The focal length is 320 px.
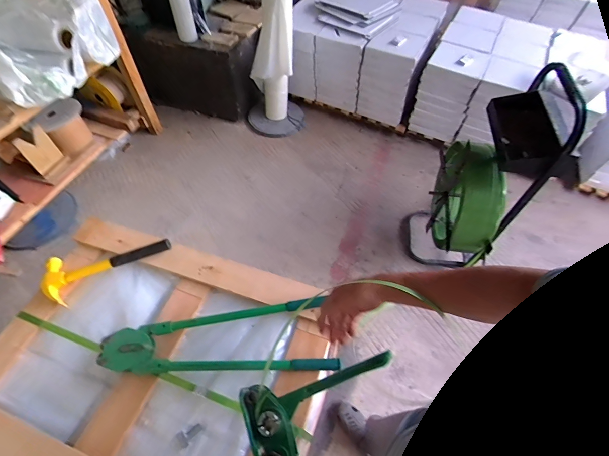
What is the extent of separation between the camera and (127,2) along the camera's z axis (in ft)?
7.085

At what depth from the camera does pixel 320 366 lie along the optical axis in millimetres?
692

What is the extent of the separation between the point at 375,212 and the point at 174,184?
4.287 feet

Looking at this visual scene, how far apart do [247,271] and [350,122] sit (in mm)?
2097

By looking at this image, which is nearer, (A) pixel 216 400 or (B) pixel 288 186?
(A) pixel 216 400

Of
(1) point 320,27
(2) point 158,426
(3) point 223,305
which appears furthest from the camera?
(1) point 320,27

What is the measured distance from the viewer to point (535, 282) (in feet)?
1.556

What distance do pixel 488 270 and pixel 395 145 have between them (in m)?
2.120

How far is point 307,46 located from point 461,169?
58.32 inches

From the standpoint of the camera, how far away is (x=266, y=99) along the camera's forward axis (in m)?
2.470

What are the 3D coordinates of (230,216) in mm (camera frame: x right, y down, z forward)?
(-443, -68, 1937)

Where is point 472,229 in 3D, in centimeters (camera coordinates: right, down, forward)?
(73.7, 0.8, 142.4)

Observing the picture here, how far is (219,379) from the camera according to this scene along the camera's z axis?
2.264ft

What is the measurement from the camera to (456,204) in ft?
4.948

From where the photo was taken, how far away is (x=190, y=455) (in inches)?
25.00

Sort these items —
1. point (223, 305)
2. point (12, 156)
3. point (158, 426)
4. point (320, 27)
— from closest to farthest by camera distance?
1. point (158, 426)
2. point (223, 305)
3. point (12, 156)
4. point (320, 27)

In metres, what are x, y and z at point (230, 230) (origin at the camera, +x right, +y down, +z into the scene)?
(-0.418, 0.013, 1.828)

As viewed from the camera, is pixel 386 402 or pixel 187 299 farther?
pixel 386 402

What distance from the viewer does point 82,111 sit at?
203.0 cm

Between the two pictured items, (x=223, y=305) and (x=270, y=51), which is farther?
(x=270, y=51)

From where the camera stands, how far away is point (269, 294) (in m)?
0.795

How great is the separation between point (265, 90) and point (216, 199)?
96.0 centimetres

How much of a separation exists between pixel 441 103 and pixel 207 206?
1.713 m
